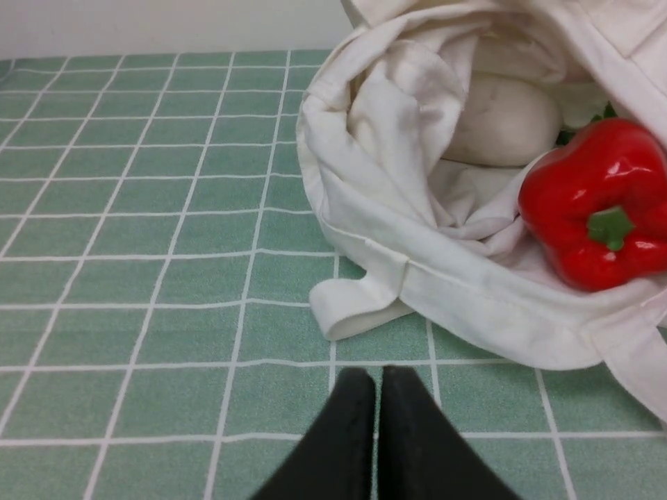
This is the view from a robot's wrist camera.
Measure how far the surface at (533, 82) and the surface at (188, 387) are from each other. Report lengths in centimeters.
24.2 cm
Give me the range from the camera to the surface at (610, 198). Report lengths in centimeters.
27.7 cm
what is distance of the surface at (513, 32) to the camera
Report lengths in centimeters.
31.3 cm
The surface at (160, 351) is how far from the camera (centimeters)?
29.5 cm
Give me the direct distance from the surface at (513, 32) to the surface at (651, 426). Report lengths in centimeters.
19.6 cm
What is the depth value of the surface at (392, 121) (centimeters)?
28.0 cm
